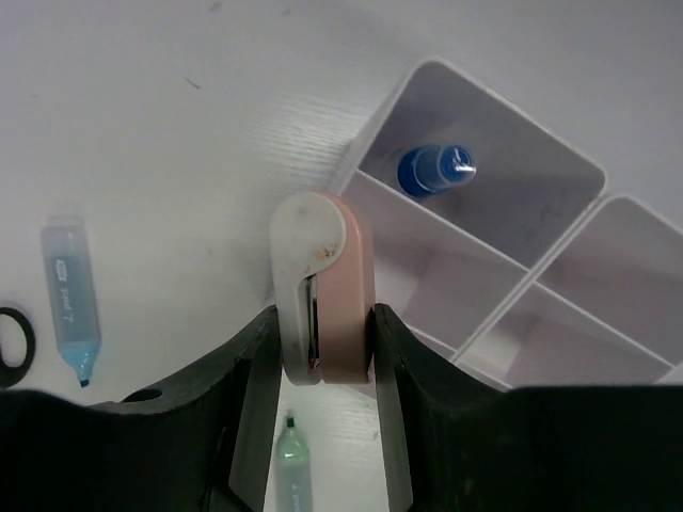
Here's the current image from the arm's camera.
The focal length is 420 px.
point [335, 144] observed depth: 0.286 m
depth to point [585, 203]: 0.179 m
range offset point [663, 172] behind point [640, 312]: 0.096 m
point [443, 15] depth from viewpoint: 0.291 m
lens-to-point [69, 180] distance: 0.261 m
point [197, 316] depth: 0.282 m
